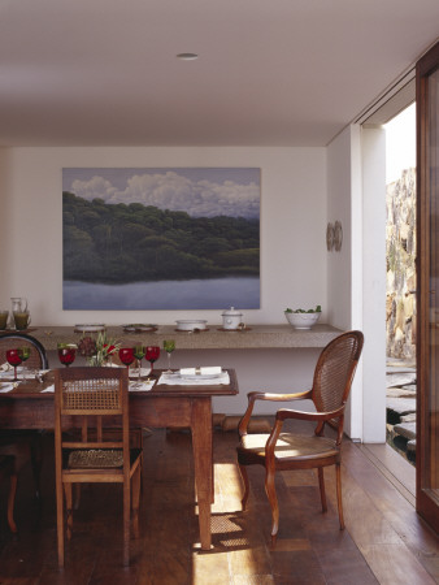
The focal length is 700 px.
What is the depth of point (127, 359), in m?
3.459
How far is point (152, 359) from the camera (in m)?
3.535
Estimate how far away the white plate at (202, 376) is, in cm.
350.4
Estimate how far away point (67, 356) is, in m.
3.541
